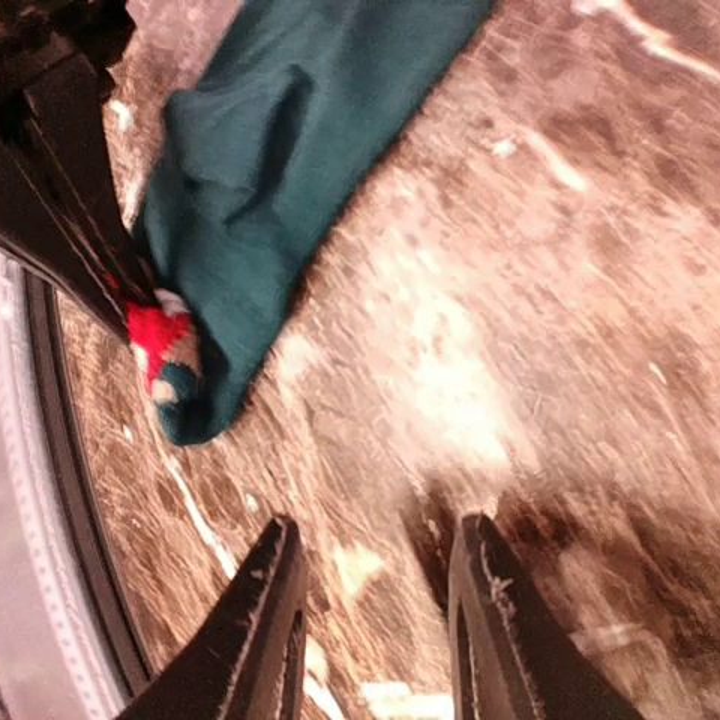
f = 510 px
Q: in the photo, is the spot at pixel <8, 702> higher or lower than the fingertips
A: lower
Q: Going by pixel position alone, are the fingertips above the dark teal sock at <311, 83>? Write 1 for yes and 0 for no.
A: 0
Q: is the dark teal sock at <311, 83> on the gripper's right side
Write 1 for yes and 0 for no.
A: 0
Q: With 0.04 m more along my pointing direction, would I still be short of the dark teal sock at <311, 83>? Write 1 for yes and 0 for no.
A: 1
